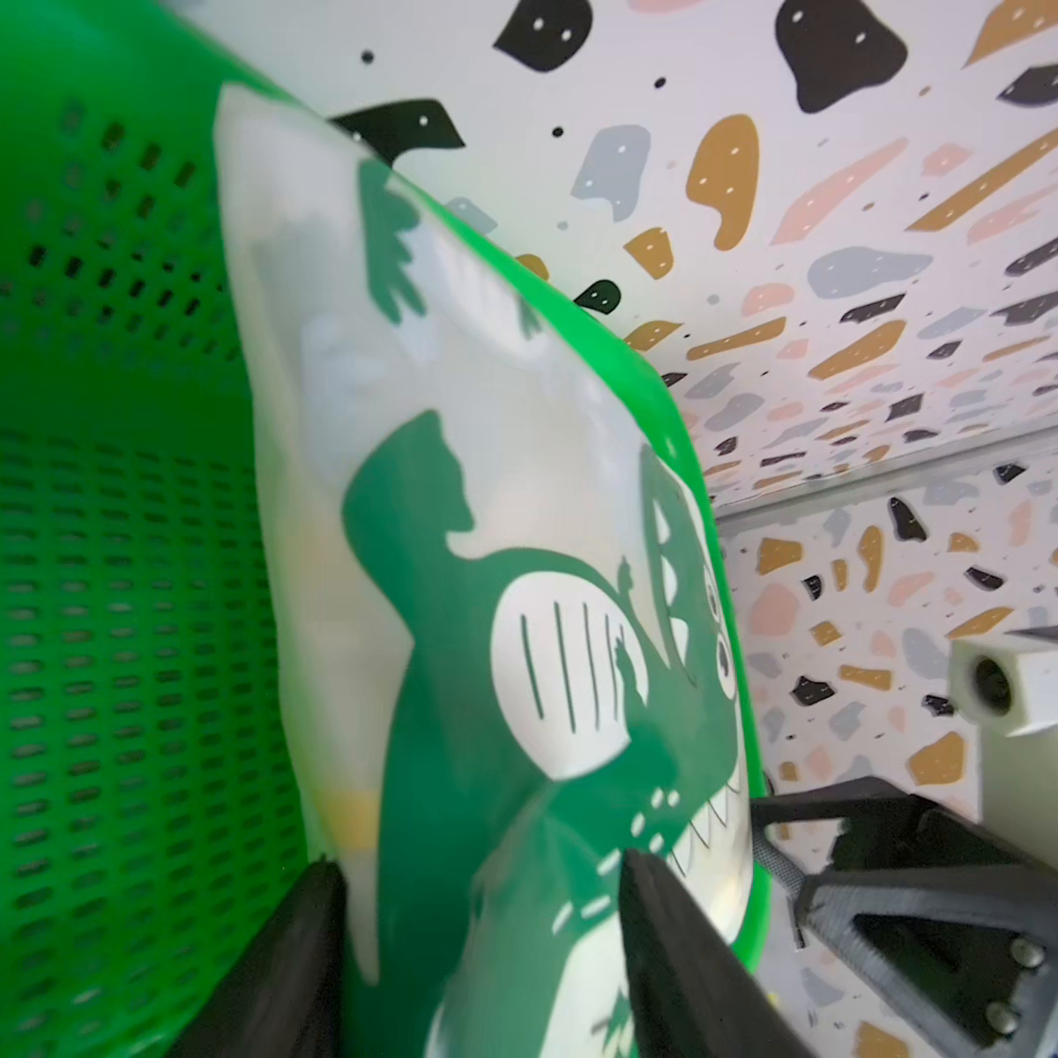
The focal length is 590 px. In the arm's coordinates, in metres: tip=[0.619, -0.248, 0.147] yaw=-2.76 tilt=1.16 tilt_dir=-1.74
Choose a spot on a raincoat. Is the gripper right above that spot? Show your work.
Raincoat: pixel (475, 550)
Where the gripper would land: (149, 862)
Gap right in the image ~ -0.023 m (measured in the arm's xy plane; from this camera angle, the point appears right of the landing spot)
Gap up in the image ~ 0.042 m
Image right, in the arm's axes = (cos(yaw), sin(yaw)) = (cos(-2.76), sin(-2.76)) = (-0.928, -0.372)
Image up, in the arm's axes = (-sin(yaw), cos(yaw)) = (0.372, -0.928)
Move = gap right * image right + gap up * image up = -0.023 * (-0.928, -0.372) + 0.042 * (0.372, -0.928) = (0.037, -0.030) m
Goal = tip + move = (0.619, -0.248) + (0.037, -0.030) = (0.656, -0.278) m
Distance to move = sqrt(0.037**2 + (-0.030)**2) = 0.048 m
Lined up (within 0.02 m)? 0.048 >= 0.02, so no
